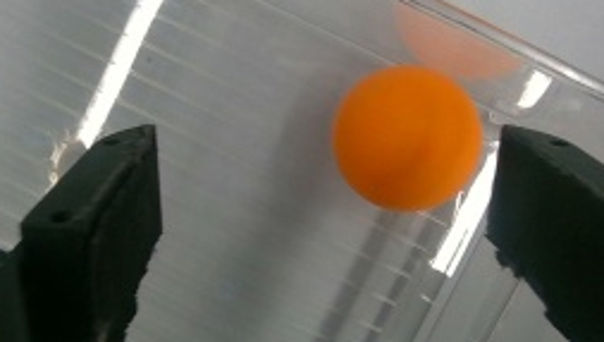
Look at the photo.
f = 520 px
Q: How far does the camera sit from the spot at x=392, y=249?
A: 18.1 cm
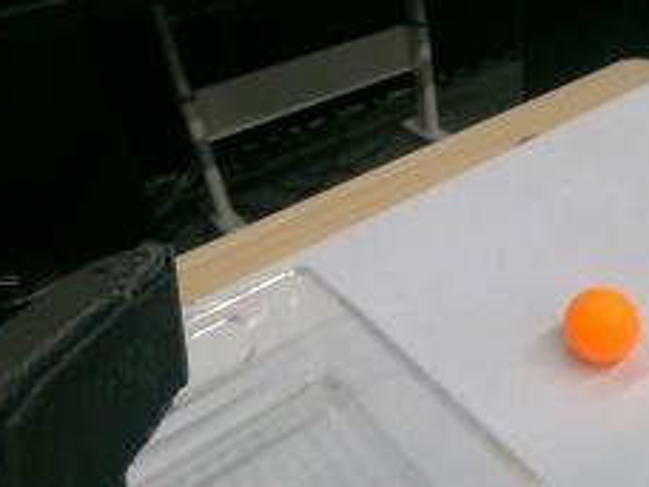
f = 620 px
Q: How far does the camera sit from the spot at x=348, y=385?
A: 34.7 cm
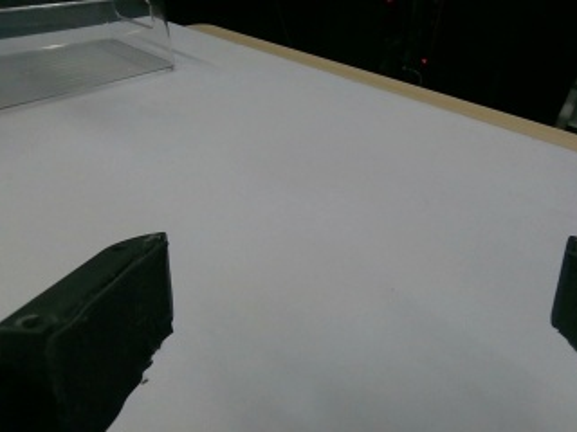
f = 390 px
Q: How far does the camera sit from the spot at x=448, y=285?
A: 20.6 cm
